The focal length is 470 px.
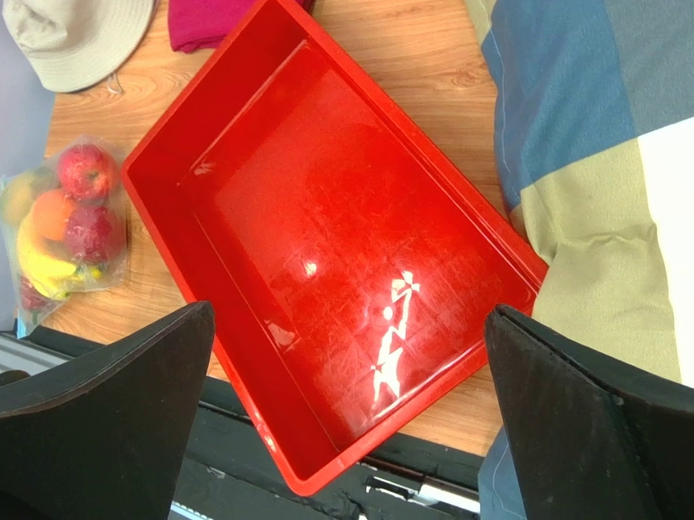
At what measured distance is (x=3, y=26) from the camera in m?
0.74

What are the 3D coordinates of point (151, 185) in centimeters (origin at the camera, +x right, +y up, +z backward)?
(-24.2, 9.3, -57.6)

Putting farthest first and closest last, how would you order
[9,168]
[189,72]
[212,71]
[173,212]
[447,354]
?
[9,168] > [189,72] > [173,212] > [212,71] > [447,354]

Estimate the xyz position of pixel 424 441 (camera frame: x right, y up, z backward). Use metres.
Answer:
(0.076, -0.177, -0.452)

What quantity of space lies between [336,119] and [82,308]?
474 millimetres

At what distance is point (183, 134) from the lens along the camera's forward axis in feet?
1.86

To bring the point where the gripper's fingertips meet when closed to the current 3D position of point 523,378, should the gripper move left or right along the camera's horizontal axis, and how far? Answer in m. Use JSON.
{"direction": "right", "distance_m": 0.044}

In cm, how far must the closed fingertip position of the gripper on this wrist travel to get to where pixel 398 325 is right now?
32.9

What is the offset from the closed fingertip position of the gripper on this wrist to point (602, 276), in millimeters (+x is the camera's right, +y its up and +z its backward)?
(167, 6, -152)

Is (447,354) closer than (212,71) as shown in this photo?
Yes

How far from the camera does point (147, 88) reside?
67.8 centimetres

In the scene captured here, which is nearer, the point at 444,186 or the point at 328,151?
the point at 444,186

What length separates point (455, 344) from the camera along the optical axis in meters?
0.44

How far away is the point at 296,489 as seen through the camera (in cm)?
41.3

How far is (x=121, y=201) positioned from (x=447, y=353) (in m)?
0.50

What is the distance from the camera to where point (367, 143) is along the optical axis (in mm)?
508

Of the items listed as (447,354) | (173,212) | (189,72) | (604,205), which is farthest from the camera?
(189,72)

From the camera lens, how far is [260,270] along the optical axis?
21.70 inches

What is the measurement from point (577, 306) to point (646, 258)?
5.2cm

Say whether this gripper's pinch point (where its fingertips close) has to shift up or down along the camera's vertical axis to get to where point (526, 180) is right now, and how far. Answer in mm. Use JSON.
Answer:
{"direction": "up", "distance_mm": 75}

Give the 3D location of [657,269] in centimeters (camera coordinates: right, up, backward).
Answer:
(18.5, -0.5, -27.5)

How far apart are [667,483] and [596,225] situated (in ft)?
0.92

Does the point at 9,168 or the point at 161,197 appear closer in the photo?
the point at 161,197

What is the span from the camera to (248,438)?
535 millimetres

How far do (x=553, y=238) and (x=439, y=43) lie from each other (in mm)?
260

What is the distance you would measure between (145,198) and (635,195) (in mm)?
495

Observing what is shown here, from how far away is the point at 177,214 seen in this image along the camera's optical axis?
0.58 m
